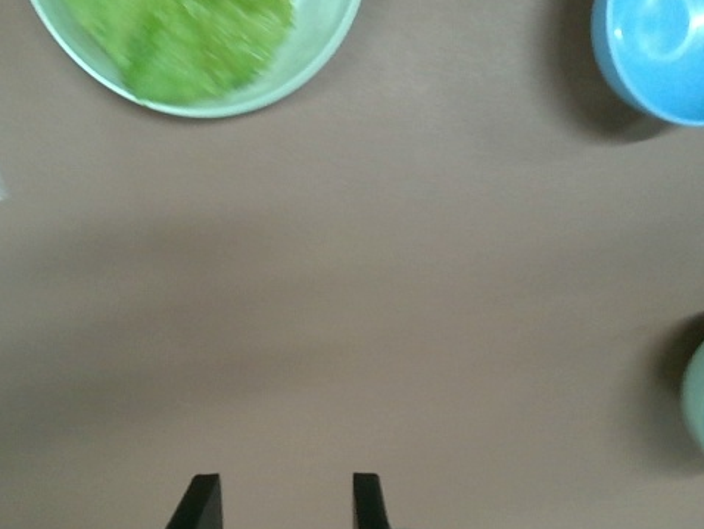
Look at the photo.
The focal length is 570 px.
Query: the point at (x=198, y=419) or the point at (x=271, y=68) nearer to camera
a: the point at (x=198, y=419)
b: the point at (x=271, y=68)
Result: b
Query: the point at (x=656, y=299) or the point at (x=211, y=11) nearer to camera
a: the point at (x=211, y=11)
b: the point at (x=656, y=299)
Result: a
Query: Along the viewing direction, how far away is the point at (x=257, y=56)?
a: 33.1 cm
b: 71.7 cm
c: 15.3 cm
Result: a
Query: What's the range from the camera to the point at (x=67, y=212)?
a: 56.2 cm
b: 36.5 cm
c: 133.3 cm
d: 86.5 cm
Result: b
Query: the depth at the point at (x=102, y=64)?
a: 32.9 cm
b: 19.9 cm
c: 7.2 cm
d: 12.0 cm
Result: a
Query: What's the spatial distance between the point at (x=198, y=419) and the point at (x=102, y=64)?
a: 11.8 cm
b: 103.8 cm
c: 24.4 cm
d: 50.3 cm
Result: c
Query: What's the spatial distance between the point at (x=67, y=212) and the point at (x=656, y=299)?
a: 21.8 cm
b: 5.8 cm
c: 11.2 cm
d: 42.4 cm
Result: d
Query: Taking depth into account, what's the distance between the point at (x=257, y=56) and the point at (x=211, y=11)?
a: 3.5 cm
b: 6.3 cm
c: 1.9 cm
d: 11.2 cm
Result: a
